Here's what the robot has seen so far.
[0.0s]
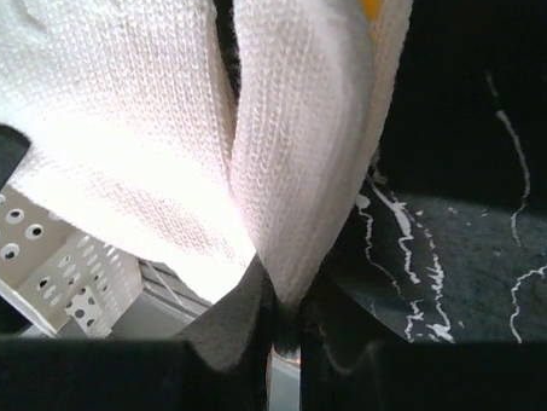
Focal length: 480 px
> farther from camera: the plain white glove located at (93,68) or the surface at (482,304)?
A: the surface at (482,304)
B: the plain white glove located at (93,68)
A
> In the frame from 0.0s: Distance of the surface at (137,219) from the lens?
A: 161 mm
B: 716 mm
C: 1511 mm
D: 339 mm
A
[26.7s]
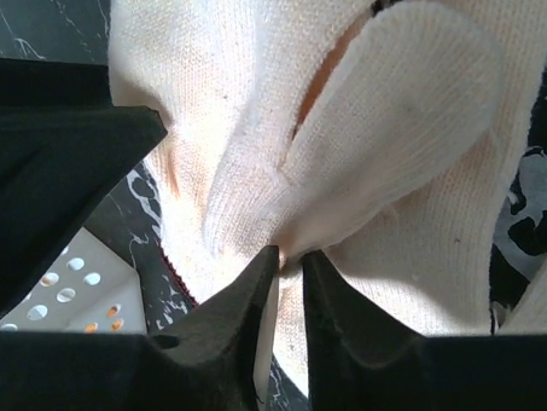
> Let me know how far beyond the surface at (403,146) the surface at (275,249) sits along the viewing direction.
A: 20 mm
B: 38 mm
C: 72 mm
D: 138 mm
B
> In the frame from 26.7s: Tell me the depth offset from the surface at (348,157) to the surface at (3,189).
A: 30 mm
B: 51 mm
A
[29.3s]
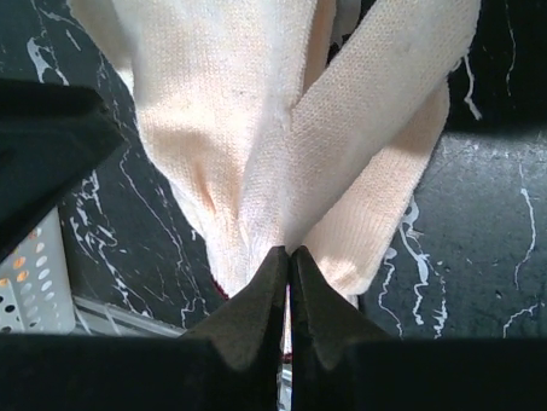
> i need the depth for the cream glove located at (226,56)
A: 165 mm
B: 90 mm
A
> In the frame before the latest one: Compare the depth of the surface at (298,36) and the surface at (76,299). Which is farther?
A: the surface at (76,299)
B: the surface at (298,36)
A
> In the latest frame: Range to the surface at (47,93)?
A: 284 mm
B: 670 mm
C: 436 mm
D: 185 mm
D
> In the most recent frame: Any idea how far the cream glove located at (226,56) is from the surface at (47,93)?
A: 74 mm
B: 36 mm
A
